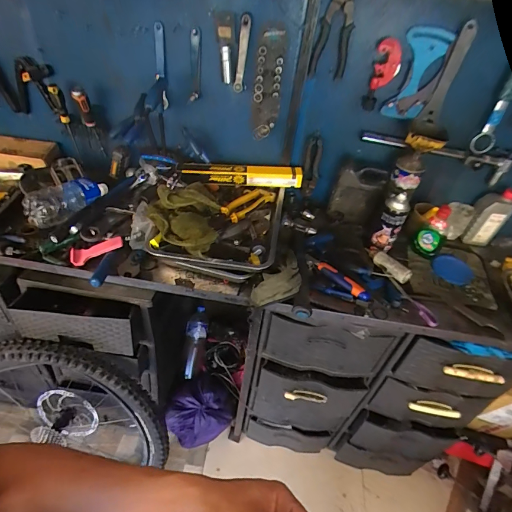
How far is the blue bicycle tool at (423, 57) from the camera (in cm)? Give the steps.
Opposite edges: (434, 26), (396, 118)
Actual span across the view ~ 23.0 cm
Apparent span = sqrt((434 - 396)**2 + (118 - 26)**2) = 100 px
Focal length ~ 350 px
Distance from the camera = focal length * actual span / apparent span = 350 * 23.0 / 100 = 80.5 cm
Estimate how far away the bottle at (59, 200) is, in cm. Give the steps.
Opposite edges: (24, 215), (107, 187)
Actual span across the view ~ 22.4 cm
Apparent span = sqrt((107 - 24)**2 + (215 - 187)**2) = 88 px
Distance from the camera = focal length * actual span / apparent span = 350 * 22.4 / 88 = 89.1 cm
